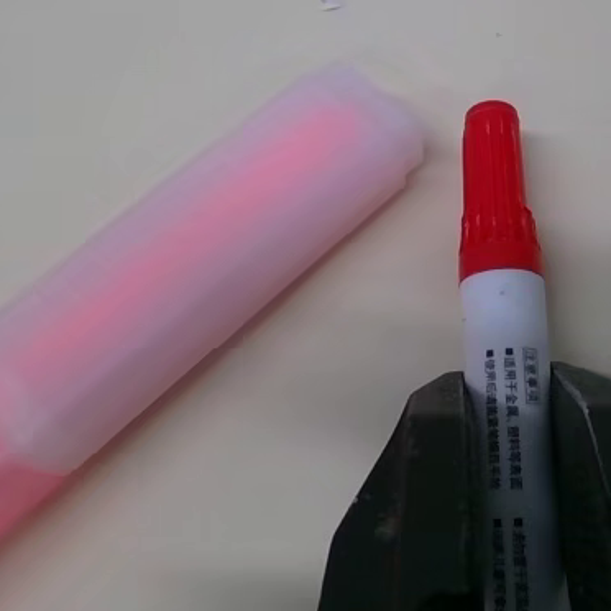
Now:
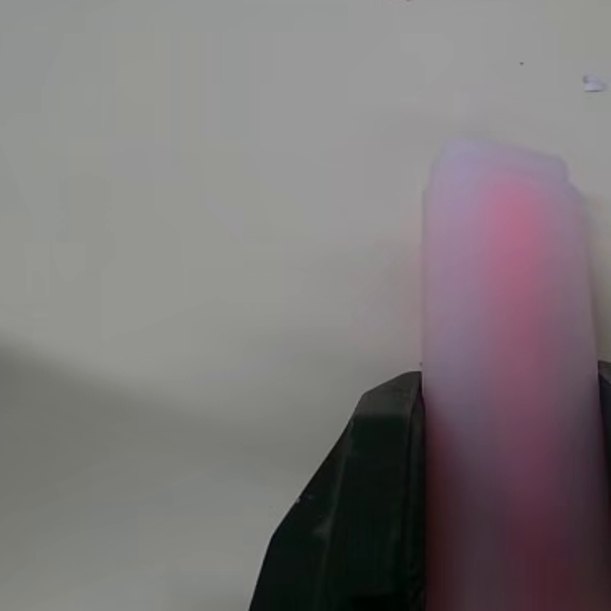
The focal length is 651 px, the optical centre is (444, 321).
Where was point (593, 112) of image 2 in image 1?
[335, 33]
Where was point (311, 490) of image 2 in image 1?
on the gripper
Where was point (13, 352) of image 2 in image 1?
out of view
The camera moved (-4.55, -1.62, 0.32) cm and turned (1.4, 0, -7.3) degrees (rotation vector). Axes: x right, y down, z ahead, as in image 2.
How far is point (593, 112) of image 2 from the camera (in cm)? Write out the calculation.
Same point in image 1: (335, 33)
Lens distortion: small
With the camera's turn undone = (335, 33) rotated by (-1.4, 0, 7.3) degrees = (372, 40)
Shift in x = 372 - 593 = -221 px
Pixels from centre = 372 - 444 = -72 px
Depth = (focal length * move right - pixels from centre * move ahead) / shift = (651 * (-4.55) - (-72) * 0.32) / (-221) = (-2962.05 - (-23.04)) / (-221) = -2939.01 / (-221) = 13.3 cm
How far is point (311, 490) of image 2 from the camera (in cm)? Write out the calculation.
Same point in image 1: it moves with the camera, so can't triangulate
Depth: about 6.8 cm
